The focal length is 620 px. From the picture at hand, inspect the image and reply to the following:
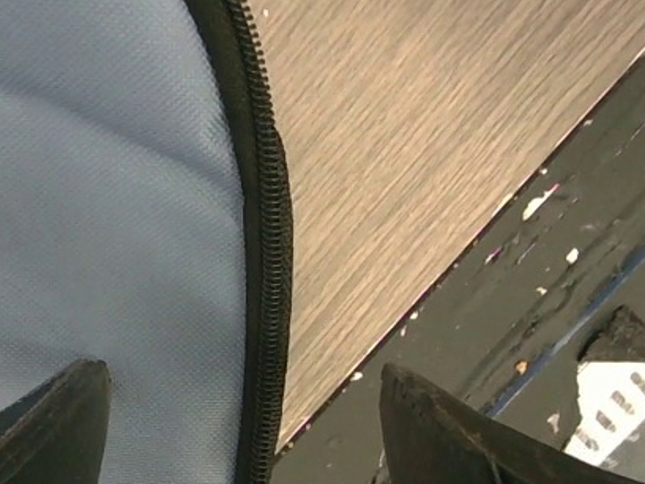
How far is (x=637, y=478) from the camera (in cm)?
29.1

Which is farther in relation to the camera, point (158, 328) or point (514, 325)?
point (514, 325)

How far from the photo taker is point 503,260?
238mm

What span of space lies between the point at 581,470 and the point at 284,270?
7.5 centimetres

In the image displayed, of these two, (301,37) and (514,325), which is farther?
(514,325)

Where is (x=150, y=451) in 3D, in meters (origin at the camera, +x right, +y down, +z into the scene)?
(-0.043, 0.053, 0.149)

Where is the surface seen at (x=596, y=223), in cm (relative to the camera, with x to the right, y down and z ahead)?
(10.3, -0.7, 24.6)

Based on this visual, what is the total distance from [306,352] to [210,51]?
12.9 centimetres

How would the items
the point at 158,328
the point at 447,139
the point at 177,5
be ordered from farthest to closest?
the point at 447,139, the point at 158,328, the point at 177,5

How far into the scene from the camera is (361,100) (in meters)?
0.204

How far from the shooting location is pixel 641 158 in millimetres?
244

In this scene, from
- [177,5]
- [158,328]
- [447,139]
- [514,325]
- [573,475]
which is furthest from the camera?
[514,325]

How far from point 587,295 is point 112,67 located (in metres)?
0.205

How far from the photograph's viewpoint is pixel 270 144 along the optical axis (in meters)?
0.126

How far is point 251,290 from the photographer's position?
13.8 cm

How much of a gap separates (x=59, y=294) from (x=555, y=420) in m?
0.211

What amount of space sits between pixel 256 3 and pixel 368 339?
119 millimetres

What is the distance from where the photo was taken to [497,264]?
0.237 m

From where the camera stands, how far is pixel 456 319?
238 mm

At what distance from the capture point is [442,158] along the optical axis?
219mm

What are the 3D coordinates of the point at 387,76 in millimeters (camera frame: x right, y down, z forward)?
(20, -52, 205)

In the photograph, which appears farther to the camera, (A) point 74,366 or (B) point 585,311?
(B) point 585,311
